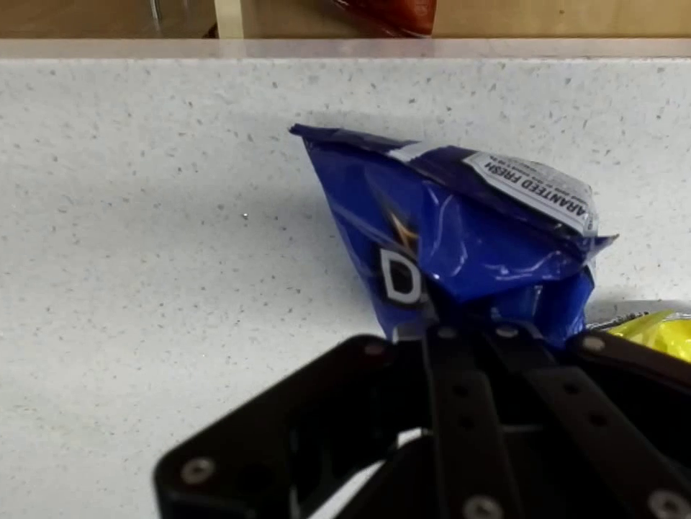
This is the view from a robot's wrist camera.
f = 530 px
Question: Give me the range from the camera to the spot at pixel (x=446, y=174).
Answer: Approx. 14.4 centimetres

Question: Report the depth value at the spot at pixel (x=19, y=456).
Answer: Approx. 35.5 centimetres

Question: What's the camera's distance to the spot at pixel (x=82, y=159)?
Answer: Approx. 23.6 centimetres

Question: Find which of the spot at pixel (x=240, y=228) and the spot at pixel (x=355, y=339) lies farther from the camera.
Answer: The spot at pixel (x=240, y=228)

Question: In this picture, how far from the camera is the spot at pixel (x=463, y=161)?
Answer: Approx. 15.1 centimetres

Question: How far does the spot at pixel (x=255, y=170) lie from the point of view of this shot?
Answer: Approx. 23.9 centimetres

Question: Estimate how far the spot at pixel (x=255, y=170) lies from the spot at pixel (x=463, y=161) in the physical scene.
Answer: Approx. 11.6 centimetres

